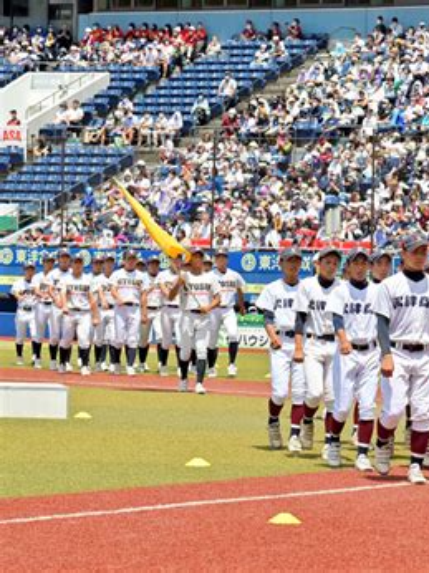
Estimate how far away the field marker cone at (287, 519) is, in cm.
1323.4
